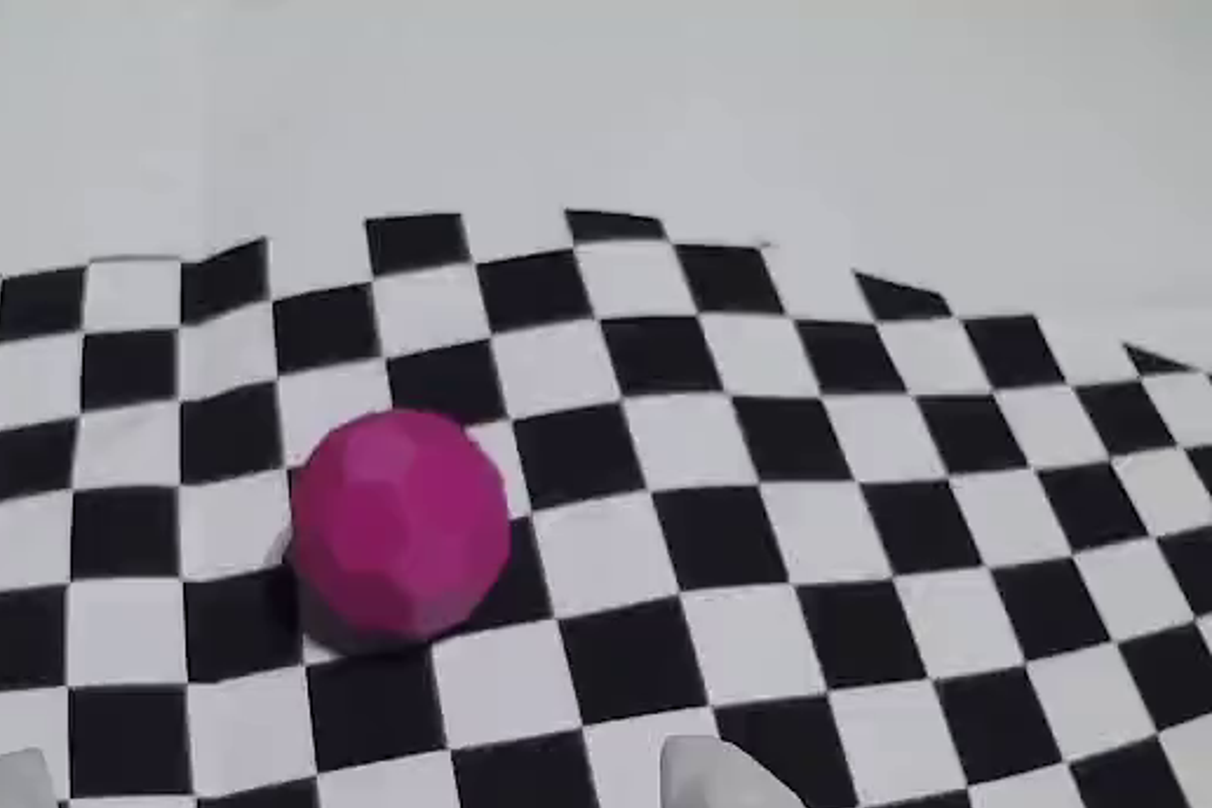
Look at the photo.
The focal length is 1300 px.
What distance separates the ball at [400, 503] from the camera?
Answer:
Roughly 17.9 centimetres from the viewpoint.
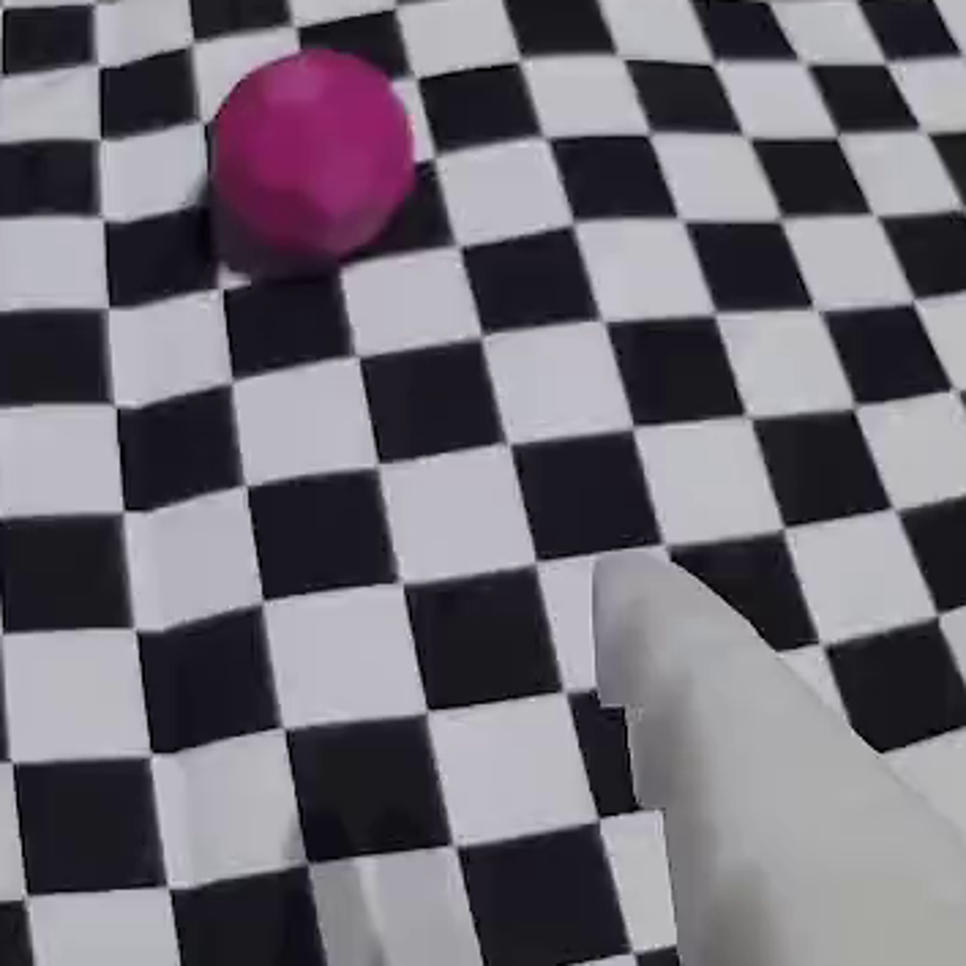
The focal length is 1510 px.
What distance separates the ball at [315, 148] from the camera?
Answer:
Roughly 22.7 centimetres from the viewpoint.
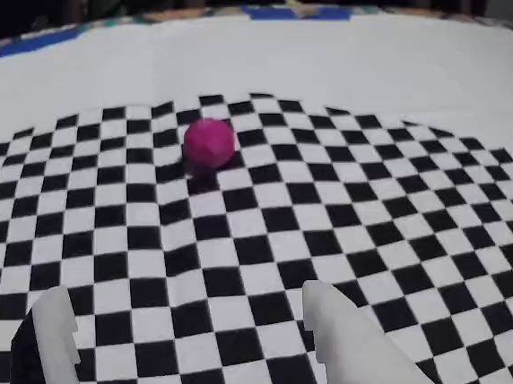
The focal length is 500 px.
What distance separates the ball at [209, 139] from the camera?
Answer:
Roughly 29.9 centimetres from the viewpoint.
